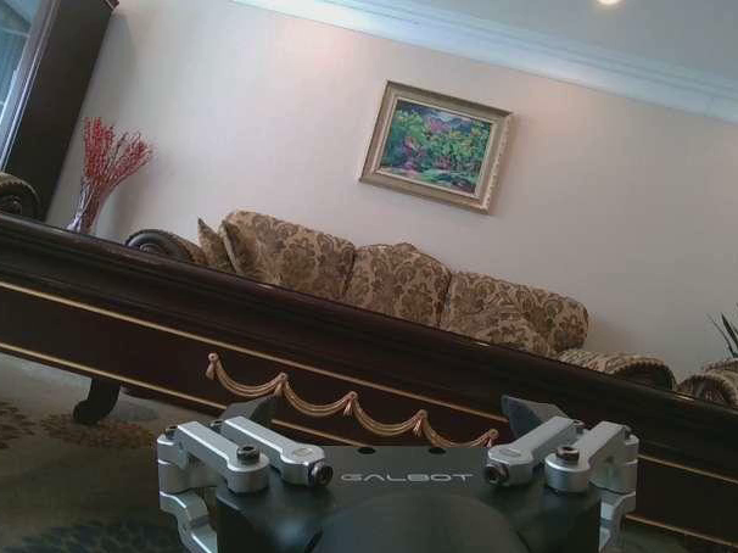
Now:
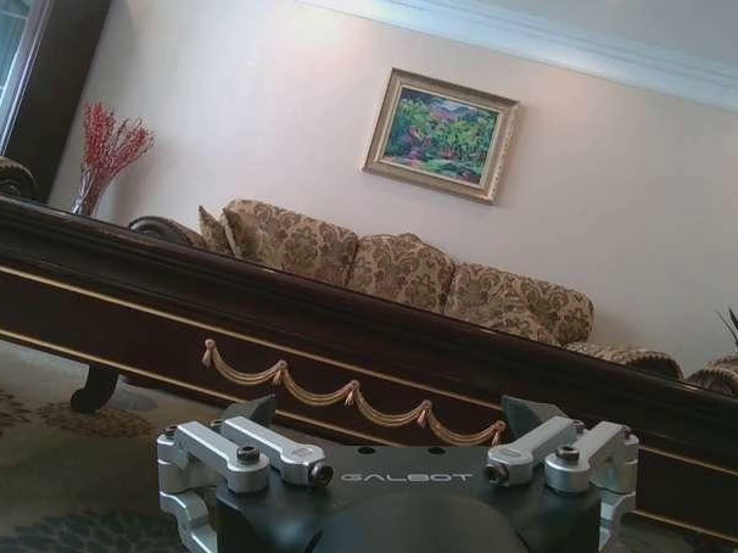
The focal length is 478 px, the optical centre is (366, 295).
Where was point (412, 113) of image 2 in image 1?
[407, 125]
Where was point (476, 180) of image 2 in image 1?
[471, 190]
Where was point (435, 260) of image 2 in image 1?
[431, 269]
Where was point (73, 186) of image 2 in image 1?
[73, 199]
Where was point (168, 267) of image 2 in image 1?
[173, 284]
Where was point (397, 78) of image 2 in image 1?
[392, 90]
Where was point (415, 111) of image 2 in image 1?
[410, 122]
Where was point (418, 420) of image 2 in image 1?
[414, 430]
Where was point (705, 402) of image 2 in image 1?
[689, 409]
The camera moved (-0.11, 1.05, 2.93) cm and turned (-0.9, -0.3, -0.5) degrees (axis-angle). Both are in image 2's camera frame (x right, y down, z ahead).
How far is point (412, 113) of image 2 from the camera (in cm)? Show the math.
Match in image 1: (407, 125)
Lens distortion: small
Without the rotation = (407, 125) rotated by (0.9, 0.3, 0.5) degrees = (411, 117)
Shift in y = 117 − 113 = 4 px, too small to triangulate
Estimated depth ≈ 285.0 cm
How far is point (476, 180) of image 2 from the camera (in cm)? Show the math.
Match in image 1: (471, 190)
Lens distortion: small
Without the rotation = (471, 190) rotated by (0.9, 0.3, 0.5) degrees = (475, 183)
Shift in y = 183 − 180 = 3 px, too small to triangulate
Estimated depth ≈ 281.8 cm
